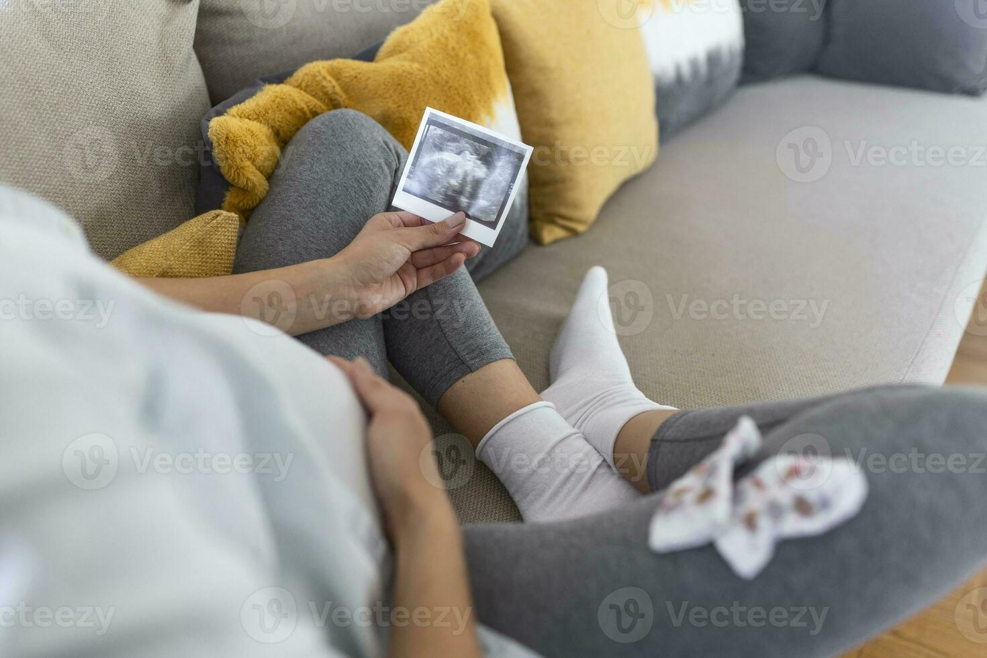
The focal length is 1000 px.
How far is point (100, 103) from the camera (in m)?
0.897
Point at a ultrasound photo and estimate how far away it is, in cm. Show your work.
Pixel: (462, 174)
Opposite edges: (407, 156), (516, 193)
Size in pixels = √((516 − 407)² + (193 − 156)²) = 115 px
True size ≈ 11.1 cm
Depth = focal length × true size / size in pixels = 1000 × 11.1 / 115 = 96.5 cm
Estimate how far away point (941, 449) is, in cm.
61.4
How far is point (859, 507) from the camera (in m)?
0.594
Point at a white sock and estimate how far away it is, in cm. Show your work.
Pixel: (593, 371)
Opposite edges: (587, 272), (611, 466)
Size in pixels = √((611 − 587)² + (466 − 272)²) = 195 px
True size ≈ 18.9 cm
Depth = focal length × true size / size in pixels = 1000 × 18.9 / 195 = 96.9 cm
